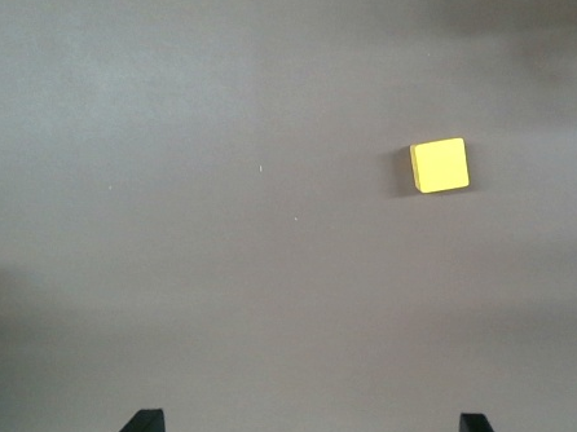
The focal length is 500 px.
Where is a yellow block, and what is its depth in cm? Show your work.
Position in the image: (440, 161)
Endpoints: (413, 170), (466, 161)
Size in the image = √((466 - 413)² + (170 - 161)²) = 54 px
Real size ≈ 5.5 cm
Distance from the camera = focal length · real size / size in the image = 500 · 5.5 / 54 = 50.9 cm
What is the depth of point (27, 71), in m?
0.541
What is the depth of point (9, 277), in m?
0.587
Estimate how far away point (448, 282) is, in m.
0.582
